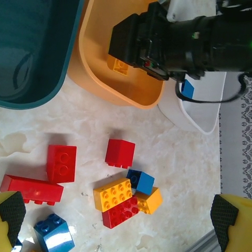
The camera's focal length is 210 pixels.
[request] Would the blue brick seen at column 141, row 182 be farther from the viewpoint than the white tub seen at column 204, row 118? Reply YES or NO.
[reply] NO
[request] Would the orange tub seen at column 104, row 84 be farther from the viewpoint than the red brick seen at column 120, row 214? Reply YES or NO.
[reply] NO
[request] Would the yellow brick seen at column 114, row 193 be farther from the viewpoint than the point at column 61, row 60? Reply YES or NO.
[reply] YES
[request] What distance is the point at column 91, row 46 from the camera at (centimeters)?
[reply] 32.1 cm
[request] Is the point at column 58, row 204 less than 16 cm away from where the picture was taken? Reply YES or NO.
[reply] NO
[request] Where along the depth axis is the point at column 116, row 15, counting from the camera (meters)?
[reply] 0.358 m
